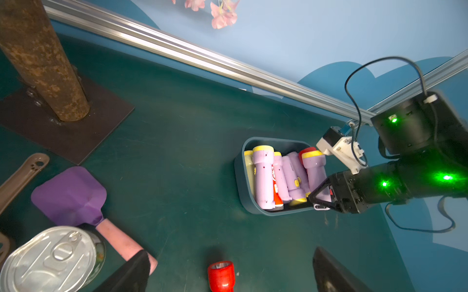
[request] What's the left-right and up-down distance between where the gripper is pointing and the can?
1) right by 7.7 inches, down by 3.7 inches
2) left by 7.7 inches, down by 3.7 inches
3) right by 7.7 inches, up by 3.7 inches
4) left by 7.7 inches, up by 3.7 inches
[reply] 2
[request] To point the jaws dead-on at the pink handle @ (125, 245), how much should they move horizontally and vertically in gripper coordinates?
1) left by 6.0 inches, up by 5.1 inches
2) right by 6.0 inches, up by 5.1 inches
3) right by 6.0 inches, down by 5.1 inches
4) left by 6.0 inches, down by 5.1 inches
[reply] 4
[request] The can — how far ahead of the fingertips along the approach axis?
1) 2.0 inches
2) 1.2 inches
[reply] 1
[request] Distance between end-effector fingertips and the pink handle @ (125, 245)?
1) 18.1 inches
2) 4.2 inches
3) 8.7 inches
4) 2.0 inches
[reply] 3
